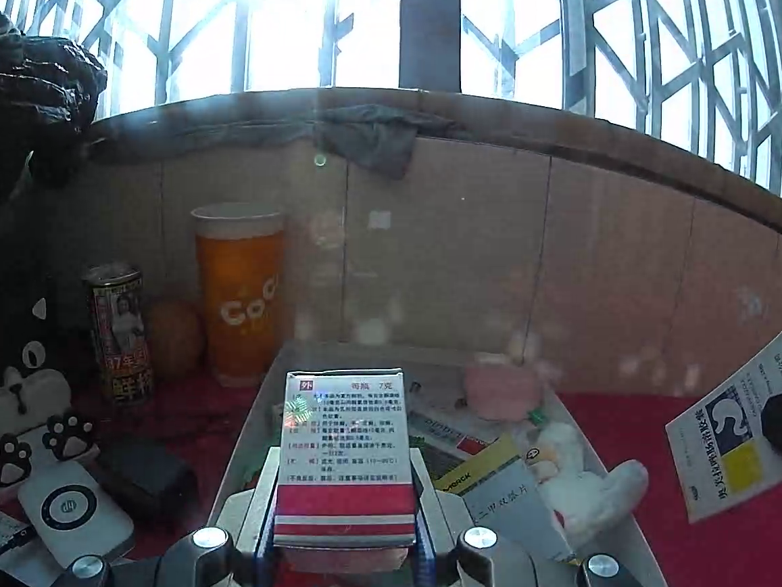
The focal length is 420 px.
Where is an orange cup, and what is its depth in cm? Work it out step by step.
Location: (238, 291)
Edges: (203, 299), (278, 290)
Apparent size = sqrt((278 - 203)^2 + (299 - 290)^2) = 76 px
Actual size ≈ 6.8 cm
Depth = focal length * actual size / apparent size = 420 * 6.8 / 76 = 37.6 cm
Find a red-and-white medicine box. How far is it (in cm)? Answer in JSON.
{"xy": [347, 454], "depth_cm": 9.6}
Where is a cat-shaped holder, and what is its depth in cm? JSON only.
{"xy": [19, 393], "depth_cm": 27.0}
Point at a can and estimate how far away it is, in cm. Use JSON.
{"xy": [120, 332], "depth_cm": 29.8}
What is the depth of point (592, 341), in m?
0.400
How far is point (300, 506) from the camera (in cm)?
8.8
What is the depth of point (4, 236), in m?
0.291
